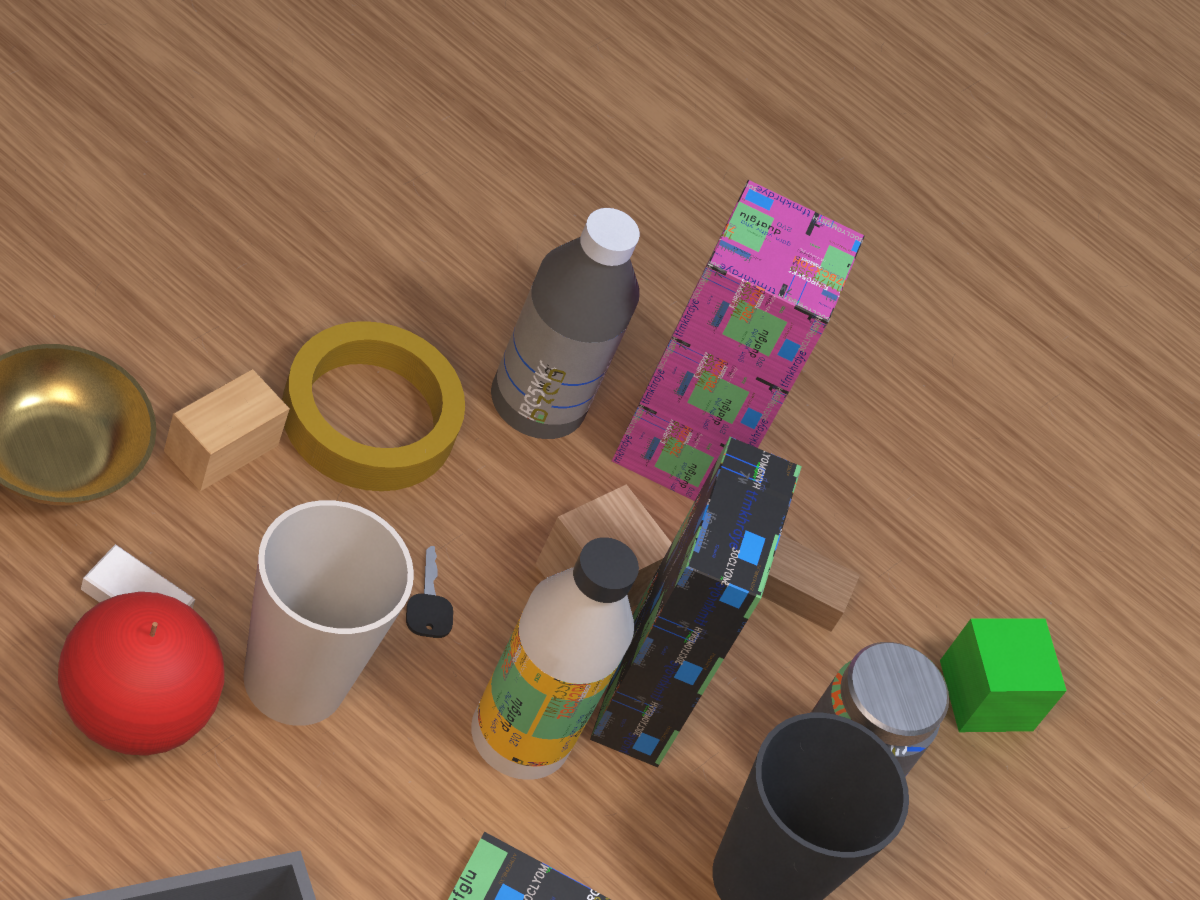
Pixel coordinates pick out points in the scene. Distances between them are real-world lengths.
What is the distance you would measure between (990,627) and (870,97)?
0.450 meters

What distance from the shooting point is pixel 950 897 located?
1451 millimetres

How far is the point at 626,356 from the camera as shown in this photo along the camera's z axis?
1609 mm

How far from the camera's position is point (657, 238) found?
167.1 centimetres

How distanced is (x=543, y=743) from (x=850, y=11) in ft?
2.219

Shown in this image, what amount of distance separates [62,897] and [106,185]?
1.514 feet

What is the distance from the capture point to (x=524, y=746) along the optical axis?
139.2 cm

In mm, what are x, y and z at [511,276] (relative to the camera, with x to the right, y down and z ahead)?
(-54, -106, 1620)

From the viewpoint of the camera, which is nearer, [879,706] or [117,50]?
[879,706]

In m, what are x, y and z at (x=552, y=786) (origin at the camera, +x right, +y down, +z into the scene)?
(-0.025, 0.180, 1.422)

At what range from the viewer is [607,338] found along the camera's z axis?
148.4 centimetres

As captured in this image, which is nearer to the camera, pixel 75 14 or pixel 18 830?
pixel 18 830

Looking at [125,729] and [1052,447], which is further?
[1052,447]

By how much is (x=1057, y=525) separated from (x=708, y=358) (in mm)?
289

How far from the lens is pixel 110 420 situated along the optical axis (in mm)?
1468

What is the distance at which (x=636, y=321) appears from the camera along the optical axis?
5.337ft

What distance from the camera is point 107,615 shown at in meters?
1.326

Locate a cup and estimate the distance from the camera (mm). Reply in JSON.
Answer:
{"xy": [819, 802], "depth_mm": 1408}
